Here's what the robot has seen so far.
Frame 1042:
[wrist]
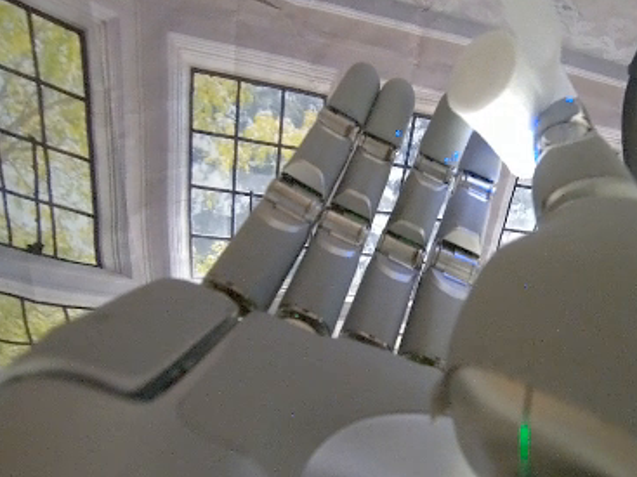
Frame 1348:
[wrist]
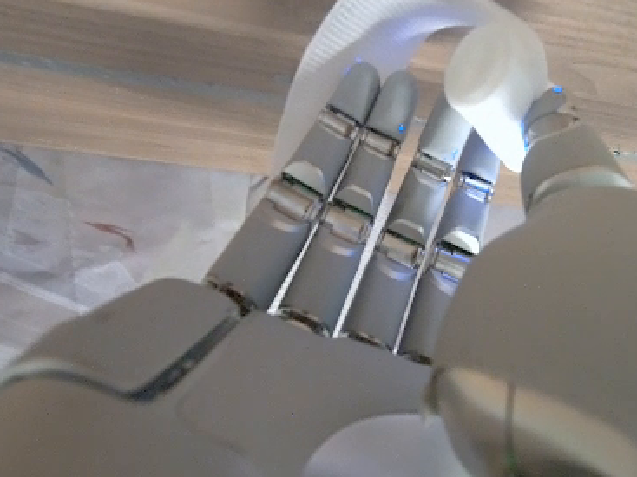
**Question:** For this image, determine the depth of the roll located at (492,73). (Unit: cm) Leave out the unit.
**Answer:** 10.2

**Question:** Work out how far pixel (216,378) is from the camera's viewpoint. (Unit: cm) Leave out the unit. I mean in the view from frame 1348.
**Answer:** 6.3

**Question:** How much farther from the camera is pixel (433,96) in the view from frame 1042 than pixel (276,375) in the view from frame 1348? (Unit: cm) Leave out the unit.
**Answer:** 45.0

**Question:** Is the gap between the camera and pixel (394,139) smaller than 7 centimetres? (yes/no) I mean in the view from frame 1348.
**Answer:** no

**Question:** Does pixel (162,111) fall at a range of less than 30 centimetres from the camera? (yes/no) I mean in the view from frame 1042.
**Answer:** no

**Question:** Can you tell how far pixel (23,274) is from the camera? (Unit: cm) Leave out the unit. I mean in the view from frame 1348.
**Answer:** 51.1

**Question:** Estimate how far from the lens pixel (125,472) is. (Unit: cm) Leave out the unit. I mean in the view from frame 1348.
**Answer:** 5.1

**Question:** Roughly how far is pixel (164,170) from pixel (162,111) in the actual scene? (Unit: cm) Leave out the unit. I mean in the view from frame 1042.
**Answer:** 6.9

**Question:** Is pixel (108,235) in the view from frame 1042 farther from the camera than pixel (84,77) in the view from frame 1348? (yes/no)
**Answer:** yes

